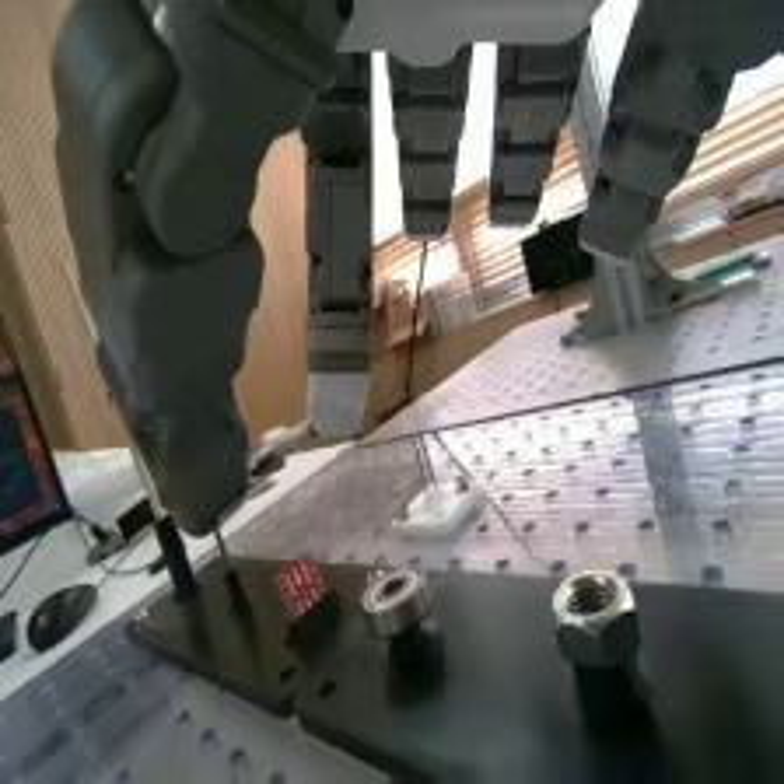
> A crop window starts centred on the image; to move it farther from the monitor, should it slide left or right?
right
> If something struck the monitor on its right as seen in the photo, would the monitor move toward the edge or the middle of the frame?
the edge
